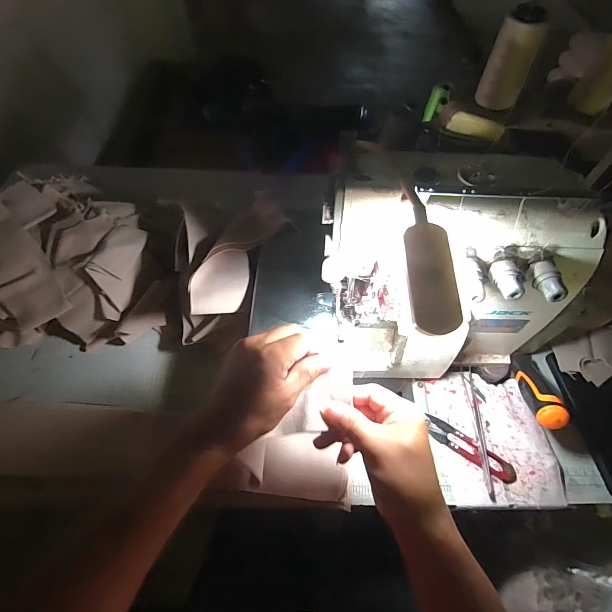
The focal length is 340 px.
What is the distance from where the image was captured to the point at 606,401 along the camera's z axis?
0.40 metres

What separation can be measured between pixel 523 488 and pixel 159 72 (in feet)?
7.33

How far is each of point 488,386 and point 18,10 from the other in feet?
6.05

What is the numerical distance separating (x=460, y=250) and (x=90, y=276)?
0.40 m

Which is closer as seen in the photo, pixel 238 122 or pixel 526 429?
pixel 526 429

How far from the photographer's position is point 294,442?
348 millimetres

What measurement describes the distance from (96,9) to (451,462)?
214.0cm

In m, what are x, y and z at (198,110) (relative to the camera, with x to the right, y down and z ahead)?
(-0.512, -0.935, 1.608)

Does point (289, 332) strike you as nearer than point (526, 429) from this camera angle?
Yes

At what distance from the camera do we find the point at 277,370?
0.24 meters

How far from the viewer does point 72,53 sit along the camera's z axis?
55.30 inches

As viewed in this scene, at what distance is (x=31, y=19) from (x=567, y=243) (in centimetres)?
183.8

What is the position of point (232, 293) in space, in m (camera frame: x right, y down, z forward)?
(-0.082, -0.015, 0.379)

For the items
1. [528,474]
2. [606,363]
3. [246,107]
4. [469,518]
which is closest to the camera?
[528,474]

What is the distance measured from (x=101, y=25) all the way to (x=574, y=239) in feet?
6.82

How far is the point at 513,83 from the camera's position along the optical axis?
1.384 feet

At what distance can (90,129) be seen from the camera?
147.5cm

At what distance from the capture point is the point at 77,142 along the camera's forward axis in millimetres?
1401

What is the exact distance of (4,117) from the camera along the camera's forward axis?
1079mm

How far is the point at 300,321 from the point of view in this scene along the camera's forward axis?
0.35 metres

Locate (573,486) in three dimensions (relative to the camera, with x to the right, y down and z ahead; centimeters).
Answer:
(29.0, 19.6, 36.2)

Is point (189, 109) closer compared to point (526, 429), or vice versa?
point (526, 429)

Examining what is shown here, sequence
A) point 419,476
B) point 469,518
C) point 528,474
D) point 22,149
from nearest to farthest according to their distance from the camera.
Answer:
point 419,476 < point 528,474 < point 469,518 < point 22,149
